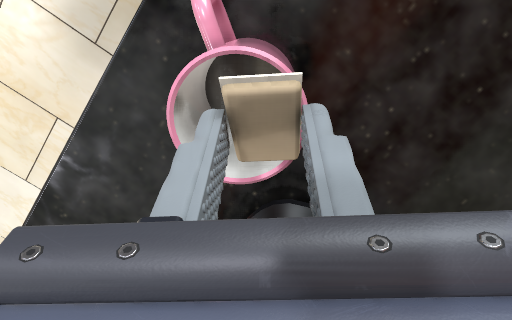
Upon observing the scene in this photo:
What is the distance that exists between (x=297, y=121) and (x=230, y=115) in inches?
1.18

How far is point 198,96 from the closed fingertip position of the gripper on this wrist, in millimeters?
114

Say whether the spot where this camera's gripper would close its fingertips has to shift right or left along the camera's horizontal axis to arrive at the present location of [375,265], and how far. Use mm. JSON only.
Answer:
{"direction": "right", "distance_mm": 18}

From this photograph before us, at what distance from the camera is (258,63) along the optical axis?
27.6 centimetres

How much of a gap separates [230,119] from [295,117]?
2.9cm

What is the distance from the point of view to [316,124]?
0.456 feet

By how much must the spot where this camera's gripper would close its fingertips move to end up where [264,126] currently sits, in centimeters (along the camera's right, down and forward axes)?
(0.0, 0.0, -0.1)

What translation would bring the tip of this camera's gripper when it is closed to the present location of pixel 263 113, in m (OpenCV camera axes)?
(-0.001, -0.005, -0.009)

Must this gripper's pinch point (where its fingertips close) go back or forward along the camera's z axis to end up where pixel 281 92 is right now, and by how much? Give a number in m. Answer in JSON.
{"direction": "back", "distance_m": 0.019}

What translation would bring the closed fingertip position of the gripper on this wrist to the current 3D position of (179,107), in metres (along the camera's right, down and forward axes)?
(-0.049, -0.016, 0.050)

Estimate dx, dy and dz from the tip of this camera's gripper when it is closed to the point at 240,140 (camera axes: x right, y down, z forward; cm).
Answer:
(-1.1, 0.6, 0.8)

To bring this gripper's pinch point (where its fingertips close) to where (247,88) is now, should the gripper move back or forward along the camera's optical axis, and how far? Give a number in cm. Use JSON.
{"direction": "back", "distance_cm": 1.9}

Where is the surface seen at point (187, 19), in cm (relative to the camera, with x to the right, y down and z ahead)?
(-5.2, -10.6, 27.2)

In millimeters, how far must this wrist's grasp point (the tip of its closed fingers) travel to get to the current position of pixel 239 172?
65

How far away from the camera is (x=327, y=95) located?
289 millimetres

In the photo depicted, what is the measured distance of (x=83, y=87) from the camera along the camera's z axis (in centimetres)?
122.7

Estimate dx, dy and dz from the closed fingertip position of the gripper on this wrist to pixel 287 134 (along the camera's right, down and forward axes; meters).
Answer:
(0.011, 0.004, 0.004)

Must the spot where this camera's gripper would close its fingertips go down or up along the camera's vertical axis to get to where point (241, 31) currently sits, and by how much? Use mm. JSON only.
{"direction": "up", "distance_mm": 82}

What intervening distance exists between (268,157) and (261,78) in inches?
2.05

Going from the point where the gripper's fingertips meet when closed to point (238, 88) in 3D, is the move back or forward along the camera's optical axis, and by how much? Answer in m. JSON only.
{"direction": "back", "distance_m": 0.019}
